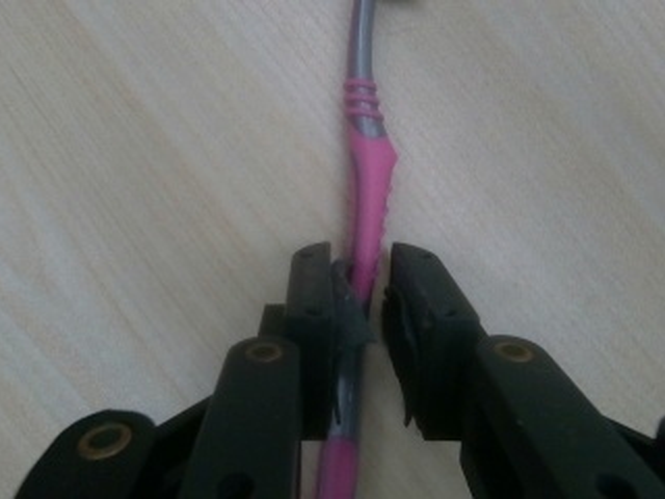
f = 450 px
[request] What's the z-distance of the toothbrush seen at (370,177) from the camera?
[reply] The toothbrush seen at (370,177) sits about 100 mm away.
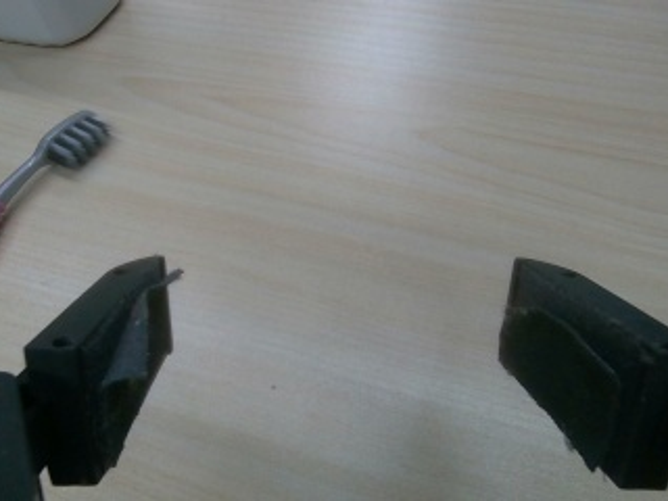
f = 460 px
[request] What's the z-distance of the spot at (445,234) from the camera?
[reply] The spot at (445,234) sits about 168 mm away.
